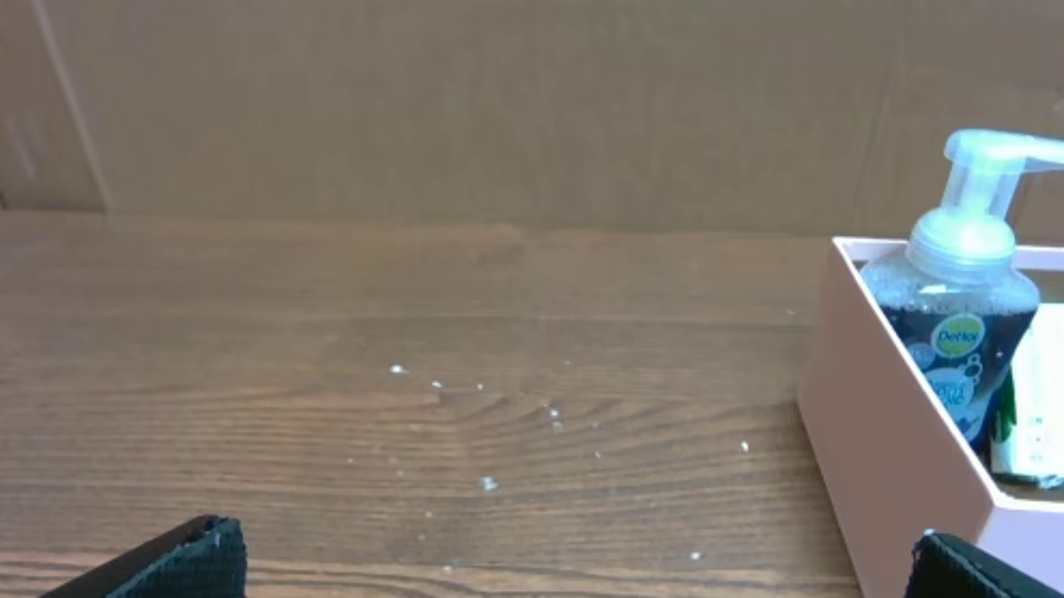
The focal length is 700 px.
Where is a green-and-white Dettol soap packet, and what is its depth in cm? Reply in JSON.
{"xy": [1058, 426], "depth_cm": 33.3}
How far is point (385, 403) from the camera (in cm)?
39.6
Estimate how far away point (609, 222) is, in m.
0.620
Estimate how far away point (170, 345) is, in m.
0.441
